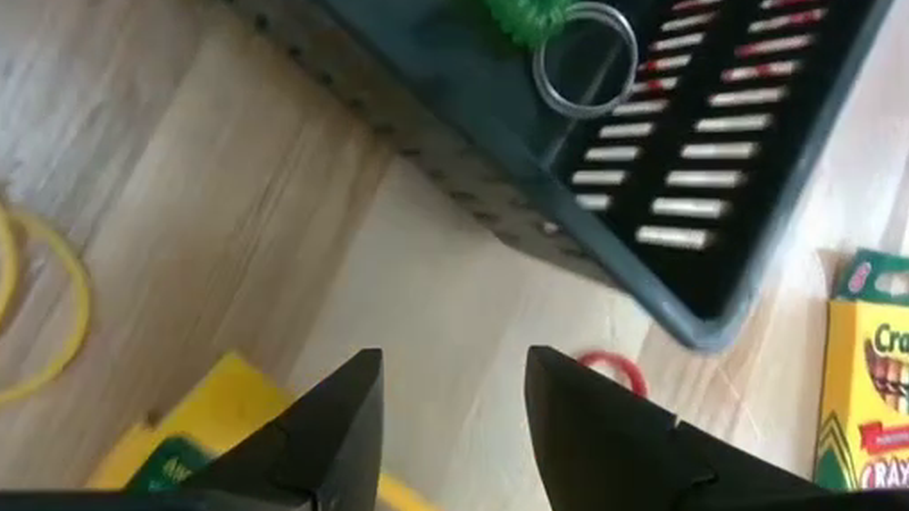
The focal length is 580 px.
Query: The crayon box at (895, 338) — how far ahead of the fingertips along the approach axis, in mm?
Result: 78 mm or so.
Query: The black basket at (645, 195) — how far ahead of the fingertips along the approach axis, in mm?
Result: 18 mm or so.
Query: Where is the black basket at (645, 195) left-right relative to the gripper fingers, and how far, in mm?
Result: Maybe 37 mm to the right.
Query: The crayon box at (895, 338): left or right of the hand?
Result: Right, no doubt.
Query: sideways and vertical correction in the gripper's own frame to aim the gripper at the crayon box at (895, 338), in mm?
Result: You'd move 154 mm to the right and 32 mm down.
